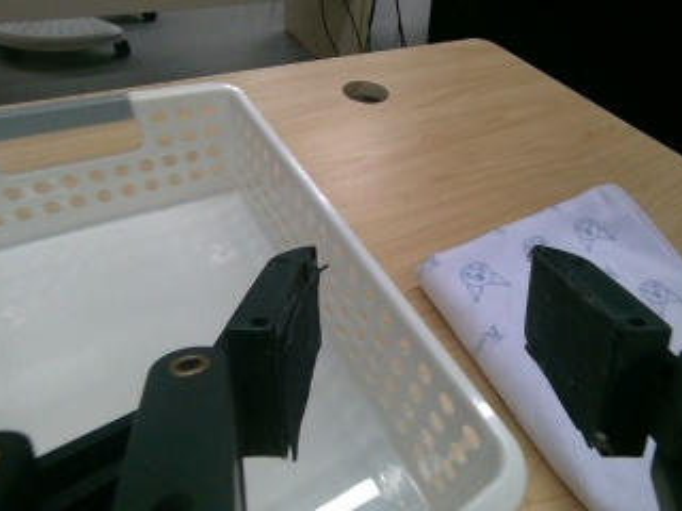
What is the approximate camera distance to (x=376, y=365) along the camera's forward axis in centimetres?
22.2

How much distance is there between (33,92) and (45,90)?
0.035 metres

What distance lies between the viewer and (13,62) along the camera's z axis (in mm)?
1621

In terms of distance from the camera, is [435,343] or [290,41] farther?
[290,41]

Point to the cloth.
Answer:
(606, 265)

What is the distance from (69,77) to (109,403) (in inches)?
66.54

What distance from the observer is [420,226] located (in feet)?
1.142

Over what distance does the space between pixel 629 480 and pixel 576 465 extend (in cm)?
2.4

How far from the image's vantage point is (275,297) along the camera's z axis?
0.082 metres

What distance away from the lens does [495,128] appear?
45.9 cm

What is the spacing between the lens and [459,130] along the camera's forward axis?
451 mm

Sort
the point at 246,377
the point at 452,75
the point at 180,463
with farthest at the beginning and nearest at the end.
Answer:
1. the point at 452,75
2. the point at 246,377
3. the point at 180,463

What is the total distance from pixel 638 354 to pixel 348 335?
0.600 feet

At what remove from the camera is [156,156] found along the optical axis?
0.315 m

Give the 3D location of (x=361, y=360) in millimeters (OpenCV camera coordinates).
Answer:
(11, 54, 235)

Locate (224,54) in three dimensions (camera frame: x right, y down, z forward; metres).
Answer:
(-0.440, -0.770, 1.800)

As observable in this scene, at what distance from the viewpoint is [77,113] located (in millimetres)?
279

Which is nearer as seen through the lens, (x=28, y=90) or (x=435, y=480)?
(x=435, y=480)
